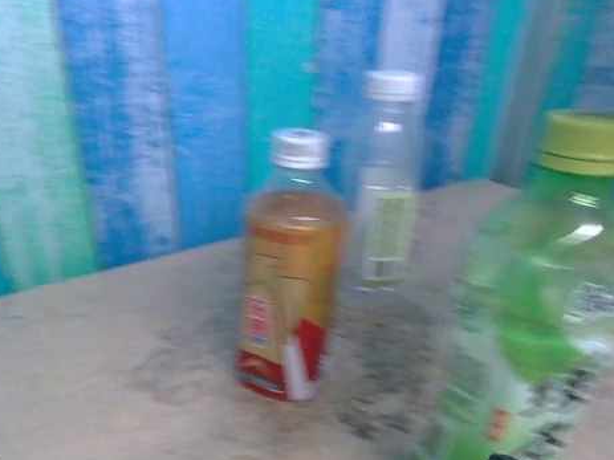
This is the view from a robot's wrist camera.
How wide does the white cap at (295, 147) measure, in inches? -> around 1.3 inches
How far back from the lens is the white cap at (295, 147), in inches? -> around 11.8 inches
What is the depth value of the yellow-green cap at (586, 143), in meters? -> around 0.177 meters
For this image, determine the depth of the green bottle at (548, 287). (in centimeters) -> around 18.7 centimeters
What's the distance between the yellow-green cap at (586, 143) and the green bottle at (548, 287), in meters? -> around 0.051 meters
